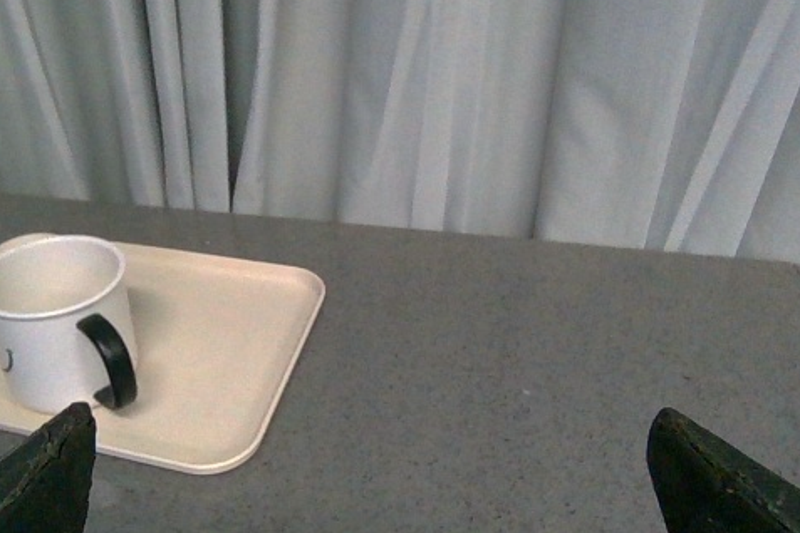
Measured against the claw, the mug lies left.
